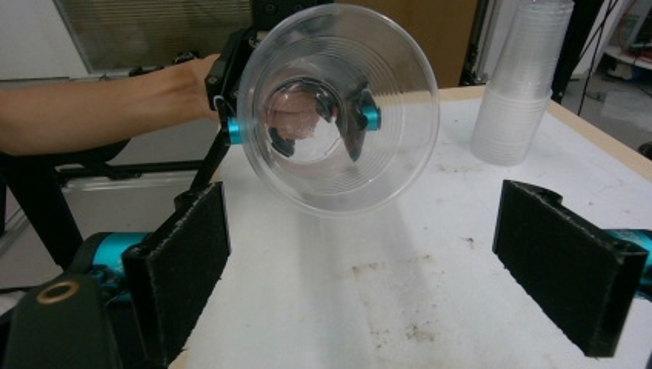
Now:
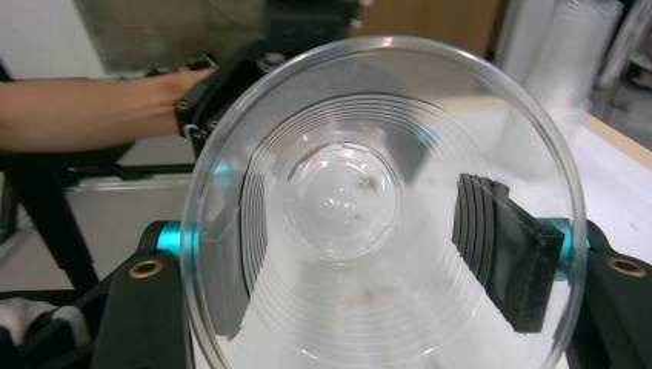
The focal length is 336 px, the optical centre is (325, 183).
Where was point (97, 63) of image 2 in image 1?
[79, 63]
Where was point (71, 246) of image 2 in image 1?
[68, 242]
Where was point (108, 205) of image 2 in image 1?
[97, 205]
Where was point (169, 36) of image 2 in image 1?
[153, 33]
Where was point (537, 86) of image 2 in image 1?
[504, 79]
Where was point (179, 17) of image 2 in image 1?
[162, 14]
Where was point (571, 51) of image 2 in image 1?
[533, 46]
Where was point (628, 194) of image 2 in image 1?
[588, 175]
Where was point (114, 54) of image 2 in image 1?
[96, 53]
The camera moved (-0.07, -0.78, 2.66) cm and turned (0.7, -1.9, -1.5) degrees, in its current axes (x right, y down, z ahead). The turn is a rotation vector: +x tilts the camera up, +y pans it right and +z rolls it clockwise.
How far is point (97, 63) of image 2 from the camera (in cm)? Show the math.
Match in image 1: (79, 63)
Lens distortion: small
With the camera's turn undone = (79, 63) rotated by (-0.7, 1.9, 1.5) degrees = (100, 64)
Parallax in x = 100 - 97 = 3 px, too small to triangulate
Estimated depth ~ 233.5 cm
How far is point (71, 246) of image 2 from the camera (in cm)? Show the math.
Match in image 1: (68, 242)
Lens distortion: small
With the camera's turn undone = (68, 242) rotated by (-0.7, 1.9, 1.5) degrees = (83, 238)
Parallax in x = 83 - 71 = 12 px
Pixels from centre = 83 - 325 = -242 px
Depth = (focal length * move right - pixels from centre * move ahead) / parallax = (336 * (-0.07) - (-242) * 2.66) / 12 = (-23.52 - (-643.72)) / 12 = 620.2 / 12 = 51.7 cm
